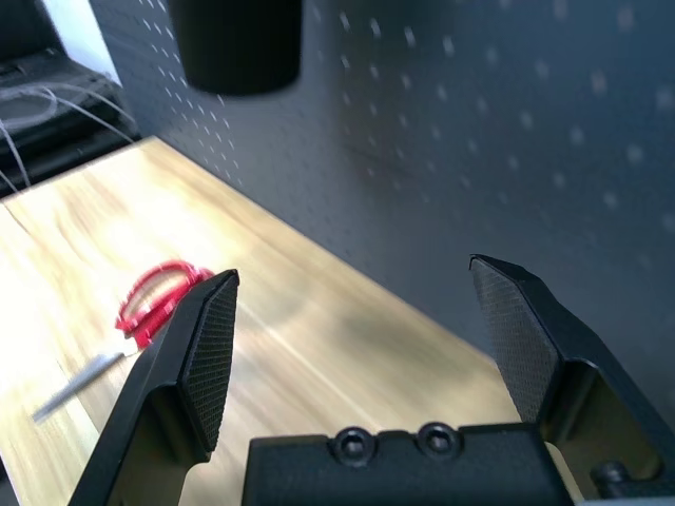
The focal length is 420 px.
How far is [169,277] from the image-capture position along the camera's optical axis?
37.1 cm

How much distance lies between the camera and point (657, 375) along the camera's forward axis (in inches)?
8.45

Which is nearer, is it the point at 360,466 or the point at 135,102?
the point at 360,466

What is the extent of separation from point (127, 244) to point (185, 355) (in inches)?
14.29

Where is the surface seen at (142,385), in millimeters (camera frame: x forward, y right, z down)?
(80, -37, 26)

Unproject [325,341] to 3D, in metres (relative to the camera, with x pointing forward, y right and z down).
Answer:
(0.324, -0.005, 0.068)

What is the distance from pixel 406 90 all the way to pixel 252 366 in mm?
216

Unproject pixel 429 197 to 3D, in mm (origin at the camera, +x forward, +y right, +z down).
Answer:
(264, 62, -35)

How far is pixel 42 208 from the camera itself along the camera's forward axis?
1.486ft

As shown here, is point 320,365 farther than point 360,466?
Yes

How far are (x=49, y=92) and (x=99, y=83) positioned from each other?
0.301ft

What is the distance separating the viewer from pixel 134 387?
8.0 cm

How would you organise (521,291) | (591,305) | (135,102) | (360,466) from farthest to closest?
1. (135,102)
2. (591,305)
3. (521,291)
4. (360,466)

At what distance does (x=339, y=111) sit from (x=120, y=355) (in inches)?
9.51

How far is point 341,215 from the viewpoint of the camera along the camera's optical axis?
343 millimetres

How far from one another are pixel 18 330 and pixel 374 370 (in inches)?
11.33

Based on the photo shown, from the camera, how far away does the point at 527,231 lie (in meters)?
0.23

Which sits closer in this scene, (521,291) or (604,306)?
(521,291)

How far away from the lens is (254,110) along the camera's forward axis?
0.35m

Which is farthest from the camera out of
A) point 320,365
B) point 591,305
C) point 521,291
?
point 320,365

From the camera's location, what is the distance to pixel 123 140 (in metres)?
0.73

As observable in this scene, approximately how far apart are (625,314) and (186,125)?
17.62 inches

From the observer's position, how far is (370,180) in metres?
0.30
